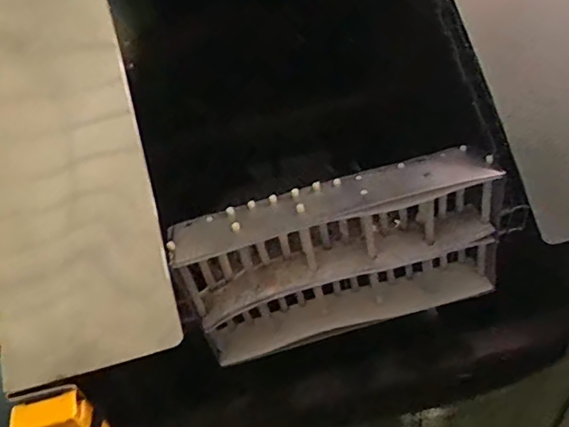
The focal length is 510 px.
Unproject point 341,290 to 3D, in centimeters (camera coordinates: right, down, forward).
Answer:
(8.8, 11.9, 78.9)

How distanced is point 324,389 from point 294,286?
303mm

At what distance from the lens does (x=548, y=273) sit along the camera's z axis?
2.546 ft

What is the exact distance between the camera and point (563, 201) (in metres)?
0.600

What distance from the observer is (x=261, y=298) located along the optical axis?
66.6 cm

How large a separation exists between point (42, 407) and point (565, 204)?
24.90 inches

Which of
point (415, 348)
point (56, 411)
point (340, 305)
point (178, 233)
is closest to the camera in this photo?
point (56, 411)

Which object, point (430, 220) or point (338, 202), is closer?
point (338, 202)

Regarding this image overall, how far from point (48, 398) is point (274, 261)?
12.48 inches

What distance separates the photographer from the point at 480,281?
2.499ft

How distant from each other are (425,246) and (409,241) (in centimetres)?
2.2

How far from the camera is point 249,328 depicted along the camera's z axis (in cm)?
78.2

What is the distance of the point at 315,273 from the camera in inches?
26.48

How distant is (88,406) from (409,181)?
1.503ft

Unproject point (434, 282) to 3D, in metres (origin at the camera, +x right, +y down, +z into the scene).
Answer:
(0.230, 0.105, 0.791)

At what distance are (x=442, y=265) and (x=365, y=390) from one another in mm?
256

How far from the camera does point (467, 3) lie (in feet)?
3.529

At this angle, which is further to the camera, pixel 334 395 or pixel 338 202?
pixel 334 395

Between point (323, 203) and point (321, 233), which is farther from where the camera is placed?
point (321, 233)

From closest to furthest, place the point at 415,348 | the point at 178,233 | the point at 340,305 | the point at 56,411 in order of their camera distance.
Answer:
1. the point at 56,411
2. the point at 178,233
3. the point at 340,305
4. the point at 415,348

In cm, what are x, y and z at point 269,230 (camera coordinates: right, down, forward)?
(-1.9, 2.0, 63.4)

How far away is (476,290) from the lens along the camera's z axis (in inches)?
29.82

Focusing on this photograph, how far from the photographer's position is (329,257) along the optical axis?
2.313 ft
